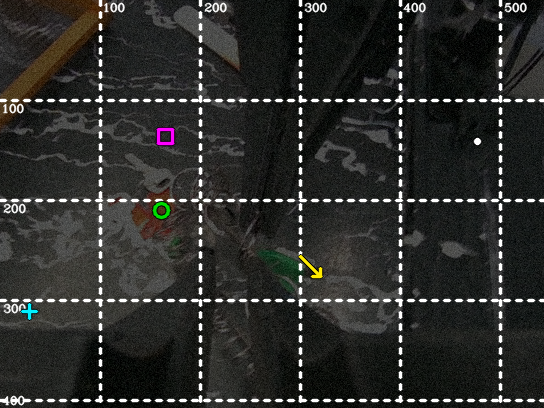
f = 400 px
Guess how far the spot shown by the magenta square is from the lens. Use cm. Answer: About 36.0 cm from the camera.
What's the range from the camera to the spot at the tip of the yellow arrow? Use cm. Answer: The camera is 31.9 cm from the spot at the tip of the yellow arrow.
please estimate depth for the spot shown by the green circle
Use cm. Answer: Maybe 32.3 cm.
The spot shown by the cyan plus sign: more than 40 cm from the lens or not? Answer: No
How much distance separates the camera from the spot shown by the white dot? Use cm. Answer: Close to 39.2 cm.
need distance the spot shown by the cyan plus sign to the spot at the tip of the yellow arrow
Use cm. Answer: Estimated: 22.3 cm.
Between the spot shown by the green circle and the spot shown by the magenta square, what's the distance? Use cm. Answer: The distance is about 7.7 cm.
